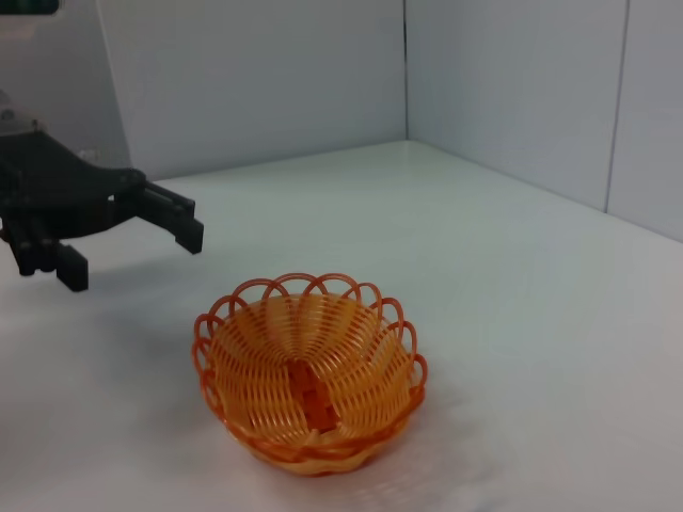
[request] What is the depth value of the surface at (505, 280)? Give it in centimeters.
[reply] In this image, the depth of the surface at (505, 280) is roughly 53.2 centimeters.
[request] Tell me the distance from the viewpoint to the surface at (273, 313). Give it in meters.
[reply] In camera coordinates, the surface at (273, 313) has a depth of 0.443 meters.
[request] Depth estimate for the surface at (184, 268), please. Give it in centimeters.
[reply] The surface at (184, 268) appears at a camera distance of 59.3 centimeters.
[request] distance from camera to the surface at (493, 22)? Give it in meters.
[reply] Relative to the camera, the surface at (493, 22) sits at a depth of 0.751 meters.
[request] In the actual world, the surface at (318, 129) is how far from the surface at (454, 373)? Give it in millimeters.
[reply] The vector from the surface at (318, 129) to the surface at (454, 373) has a length of 594 millimeters.
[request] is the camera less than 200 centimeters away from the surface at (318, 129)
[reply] yes
